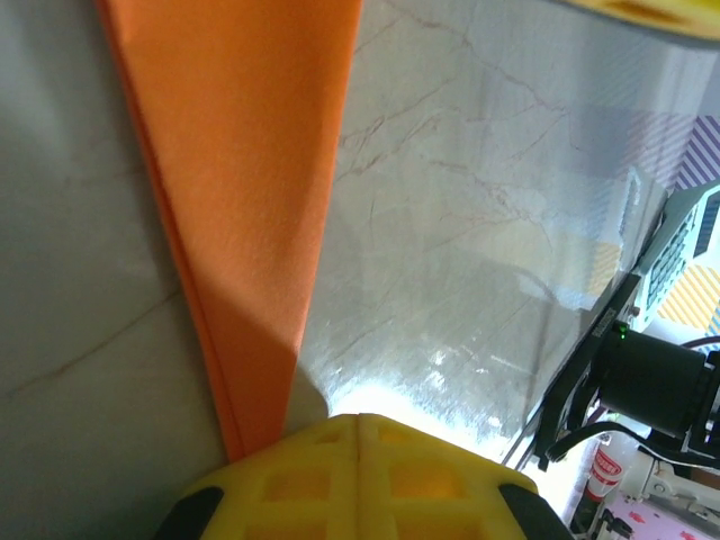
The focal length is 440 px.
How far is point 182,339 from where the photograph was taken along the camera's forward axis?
5.8 cm

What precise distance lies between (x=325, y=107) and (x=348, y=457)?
0.178 feet

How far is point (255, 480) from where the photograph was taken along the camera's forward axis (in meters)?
0.066

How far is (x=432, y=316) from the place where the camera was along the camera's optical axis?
0.370ft

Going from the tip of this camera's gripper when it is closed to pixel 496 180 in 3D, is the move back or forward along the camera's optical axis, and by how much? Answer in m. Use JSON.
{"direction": "forward", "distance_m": 0.025}

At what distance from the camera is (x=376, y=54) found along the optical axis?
0.069m

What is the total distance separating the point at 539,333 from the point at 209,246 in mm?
185

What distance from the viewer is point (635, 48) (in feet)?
0.600

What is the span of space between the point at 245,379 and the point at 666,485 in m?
1.296

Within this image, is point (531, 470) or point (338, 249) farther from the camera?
point (531, 470)

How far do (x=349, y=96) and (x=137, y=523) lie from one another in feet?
0.227

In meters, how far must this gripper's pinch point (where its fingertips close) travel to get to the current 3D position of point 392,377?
0.019

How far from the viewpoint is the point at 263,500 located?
6.2 cm

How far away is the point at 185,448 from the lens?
0.064 meters

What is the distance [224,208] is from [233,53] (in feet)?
0.059

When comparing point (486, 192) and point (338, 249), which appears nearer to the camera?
point (338, 249)

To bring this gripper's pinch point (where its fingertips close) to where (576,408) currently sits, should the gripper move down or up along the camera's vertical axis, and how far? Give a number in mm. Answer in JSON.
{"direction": "down", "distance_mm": 59}

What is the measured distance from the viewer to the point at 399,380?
0.359 ft

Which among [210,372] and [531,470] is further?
[531,470]

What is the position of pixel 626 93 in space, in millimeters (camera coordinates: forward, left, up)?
(194, -121, 79)

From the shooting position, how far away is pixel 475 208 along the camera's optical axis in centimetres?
11.3

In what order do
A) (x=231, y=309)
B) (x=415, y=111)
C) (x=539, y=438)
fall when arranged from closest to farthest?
(x=231, y=309) → (x=415, y=111) → (x=539, y=438)

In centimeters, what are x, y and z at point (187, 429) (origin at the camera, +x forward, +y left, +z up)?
(6.3, 2.4, -2.3)

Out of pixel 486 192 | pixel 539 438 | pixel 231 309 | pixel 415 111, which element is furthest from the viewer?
pixel 539 438

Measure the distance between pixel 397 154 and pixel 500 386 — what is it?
131 mm

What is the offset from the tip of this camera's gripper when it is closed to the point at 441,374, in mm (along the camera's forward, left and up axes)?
(36, -25, 5)

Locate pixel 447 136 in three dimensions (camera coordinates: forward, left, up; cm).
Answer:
(9.2, -2.0, 2.8)
